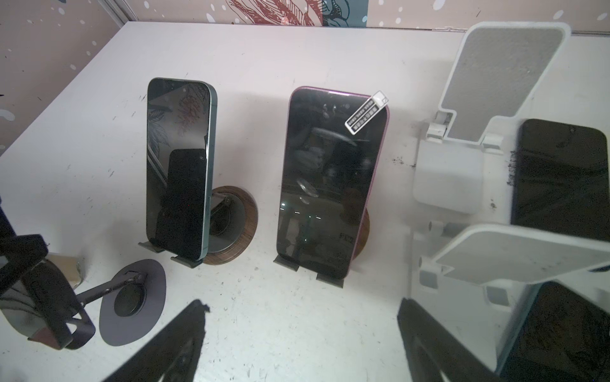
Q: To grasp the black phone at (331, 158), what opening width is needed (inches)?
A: My estimate is 2.7 inches.
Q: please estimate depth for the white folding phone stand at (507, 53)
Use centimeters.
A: Roughly 16.8 centimeters.
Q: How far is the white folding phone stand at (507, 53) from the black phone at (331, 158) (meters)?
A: Looks like 0.160 meters.
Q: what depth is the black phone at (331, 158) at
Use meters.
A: Somewhere near 0.159 meters.
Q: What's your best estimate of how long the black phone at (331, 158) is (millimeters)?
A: It's 143 millimeters long.
